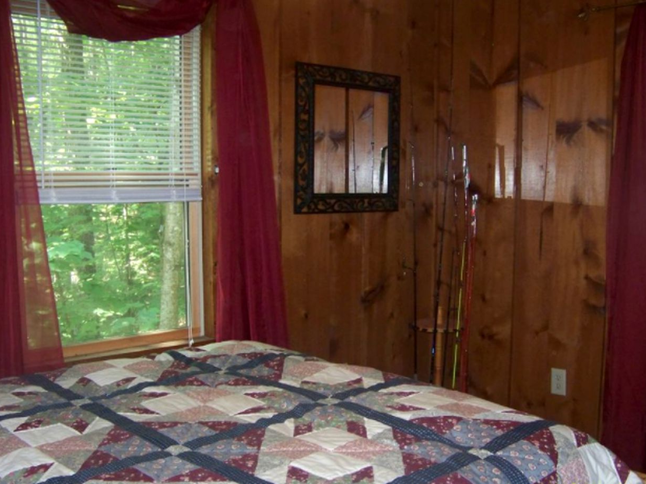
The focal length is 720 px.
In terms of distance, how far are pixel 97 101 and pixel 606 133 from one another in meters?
2.07

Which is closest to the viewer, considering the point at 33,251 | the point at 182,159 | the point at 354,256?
the point at 33,251

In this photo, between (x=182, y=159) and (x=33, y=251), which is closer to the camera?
(x=33, y=251)

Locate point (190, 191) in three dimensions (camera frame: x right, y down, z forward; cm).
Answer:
(-51, -20, 282)

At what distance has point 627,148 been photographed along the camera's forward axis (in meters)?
2.90

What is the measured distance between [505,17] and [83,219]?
2.11 m

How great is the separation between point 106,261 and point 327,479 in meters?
1.64

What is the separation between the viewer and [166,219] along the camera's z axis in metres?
2.84

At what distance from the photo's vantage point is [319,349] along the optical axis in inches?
128

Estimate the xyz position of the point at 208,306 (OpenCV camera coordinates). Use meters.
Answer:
(-0.46, 0.26, 2.91)

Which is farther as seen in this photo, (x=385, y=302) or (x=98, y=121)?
(x=385, y=302)

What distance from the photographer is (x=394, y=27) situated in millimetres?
3433

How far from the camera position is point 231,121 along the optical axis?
2.71 metres

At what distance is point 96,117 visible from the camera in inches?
101

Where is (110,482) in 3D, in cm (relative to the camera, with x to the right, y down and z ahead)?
(-39, 44, 133)

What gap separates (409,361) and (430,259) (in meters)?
0.53

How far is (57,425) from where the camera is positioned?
1.61 m

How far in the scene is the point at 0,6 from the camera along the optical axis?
2.19 m

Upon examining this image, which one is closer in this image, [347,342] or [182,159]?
[182,159]

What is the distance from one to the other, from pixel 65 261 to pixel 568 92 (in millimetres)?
2212

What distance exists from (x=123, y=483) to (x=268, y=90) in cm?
196

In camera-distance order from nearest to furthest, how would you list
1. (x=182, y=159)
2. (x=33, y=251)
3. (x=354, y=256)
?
(x=33, y=251), (x=182, y=159), (x=354, y=256)

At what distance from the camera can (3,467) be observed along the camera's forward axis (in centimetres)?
139
